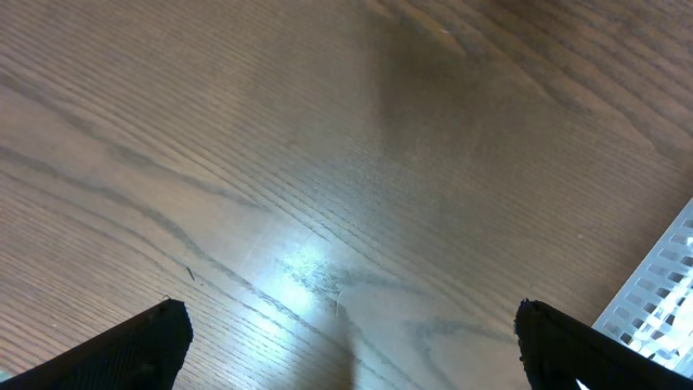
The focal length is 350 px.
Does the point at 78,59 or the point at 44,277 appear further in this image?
the point at 44,277

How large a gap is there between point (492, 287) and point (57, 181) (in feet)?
1.28

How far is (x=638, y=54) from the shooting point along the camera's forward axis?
26.1 centimetres

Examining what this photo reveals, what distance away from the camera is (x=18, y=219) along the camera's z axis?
1.046 ft

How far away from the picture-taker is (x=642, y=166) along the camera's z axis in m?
0.27

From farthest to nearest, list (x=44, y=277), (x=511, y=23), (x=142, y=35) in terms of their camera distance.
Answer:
(x=44, y=277) → (x=142, y=35) → (x=511, y=23)

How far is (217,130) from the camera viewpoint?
0.965 ft

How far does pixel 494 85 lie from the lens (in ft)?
0.89

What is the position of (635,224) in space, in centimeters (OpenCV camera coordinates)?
(22.6, 2.3, 27.5)

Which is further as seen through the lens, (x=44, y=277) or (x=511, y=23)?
(x=44, y=277)

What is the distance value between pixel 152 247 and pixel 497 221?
298mm

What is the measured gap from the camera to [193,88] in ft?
0.96

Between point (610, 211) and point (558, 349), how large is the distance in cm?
25.7

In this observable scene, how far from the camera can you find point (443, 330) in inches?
11.74

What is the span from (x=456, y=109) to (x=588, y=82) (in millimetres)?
101

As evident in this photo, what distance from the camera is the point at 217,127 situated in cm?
29.4

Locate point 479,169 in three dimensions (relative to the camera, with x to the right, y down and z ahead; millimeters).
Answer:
(104, -21, 280)
